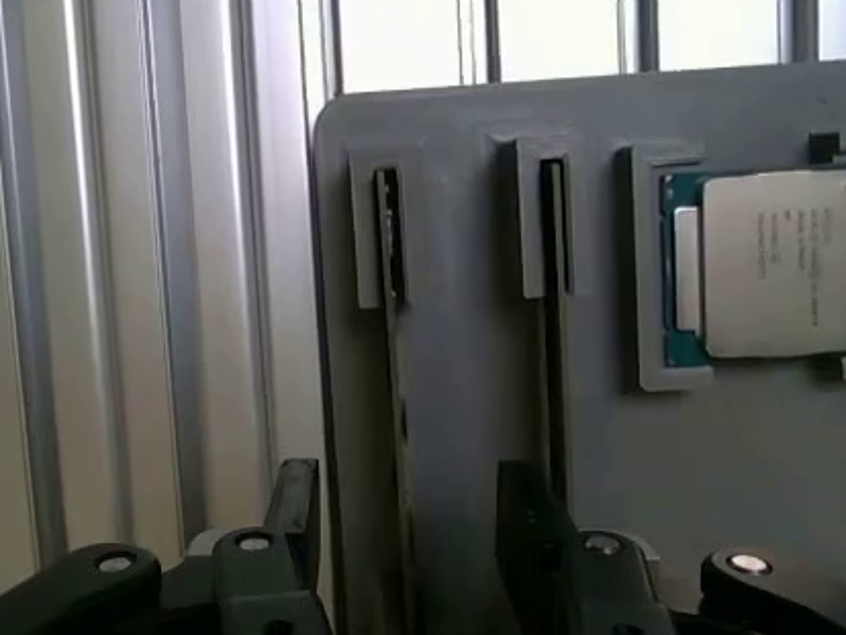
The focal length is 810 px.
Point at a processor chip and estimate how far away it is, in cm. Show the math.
Pixel: (783, 248)
Edges: (782, 173), (787, 354)
Apparent span = √((787 − 782)² + (354 − 173)²) = 181 px
Physical span ≈ 4.2 cm
Distance from the camera = focal length × physical span ÷ apparent span = 810 × 4.2 ÷ 181 = 18.8 cm
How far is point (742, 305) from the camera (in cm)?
18.4
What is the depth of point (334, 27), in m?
0.204
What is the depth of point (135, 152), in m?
0.206
